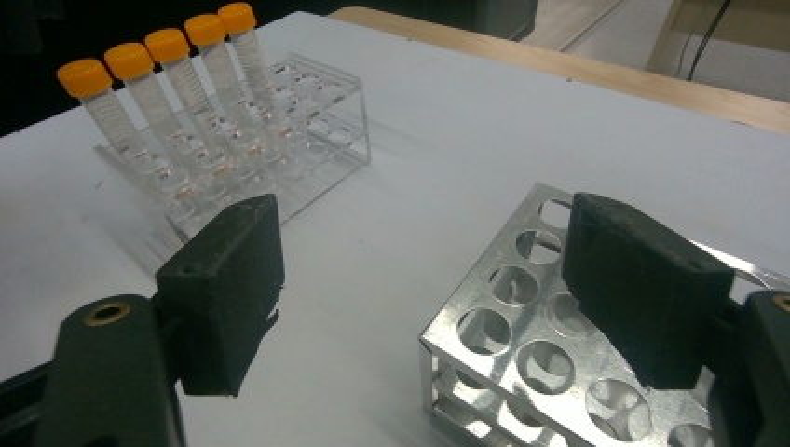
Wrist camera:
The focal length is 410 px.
Q1. Width of the orange cap @ (82, 77) please. Answer in centimetres.
A1. 2.0

Q2. How far away does the orange cap @ (82, 77) sit from the point where this was shot in centimetres?
A2. 20.1

